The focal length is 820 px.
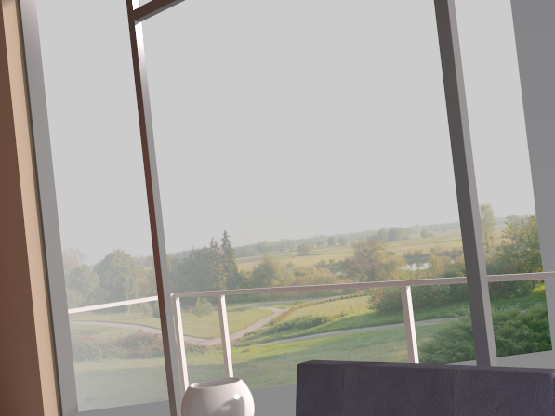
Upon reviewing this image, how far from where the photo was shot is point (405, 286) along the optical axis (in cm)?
360

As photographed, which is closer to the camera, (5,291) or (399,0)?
(5,291)

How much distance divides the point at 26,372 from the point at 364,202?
1742 centimetres

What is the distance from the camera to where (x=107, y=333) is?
2109 cm

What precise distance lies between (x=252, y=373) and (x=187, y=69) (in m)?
8.02

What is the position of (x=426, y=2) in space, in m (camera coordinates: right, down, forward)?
(3.95, -5.47, 21.76)

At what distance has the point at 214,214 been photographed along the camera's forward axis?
2131cm

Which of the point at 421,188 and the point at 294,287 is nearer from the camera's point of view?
the point at 294,287

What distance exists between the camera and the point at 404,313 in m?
3.61

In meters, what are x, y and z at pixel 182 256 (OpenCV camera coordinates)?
(-2.41, 1.25, 21.23)

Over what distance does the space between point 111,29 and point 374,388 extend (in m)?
20.5

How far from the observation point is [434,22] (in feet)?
71.4

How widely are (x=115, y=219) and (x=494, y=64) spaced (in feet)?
35.2

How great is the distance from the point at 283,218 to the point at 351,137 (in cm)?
278

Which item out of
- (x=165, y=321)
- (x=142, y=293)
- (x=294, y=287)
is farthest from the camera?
(x=142, y=293)

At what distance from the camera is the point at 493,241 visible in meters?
21.5

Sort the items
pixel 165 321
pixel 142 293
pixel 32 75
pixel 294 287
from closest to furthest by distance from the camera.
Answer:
pixel 165 321, pixel 294 287, pixel 32 75, pixel 142 293

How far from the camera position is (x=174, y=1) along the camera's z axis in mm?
3514

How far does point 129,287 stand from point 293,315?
13.8 feet

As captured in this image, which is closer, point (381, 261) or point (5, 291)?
point (5, 291)

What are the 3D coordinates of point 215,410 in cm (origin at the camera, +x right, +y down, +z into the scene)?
(-18, 60, 244)

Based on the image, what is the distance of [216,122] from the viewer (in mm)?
21422

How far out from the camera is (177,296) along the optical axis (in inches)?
193
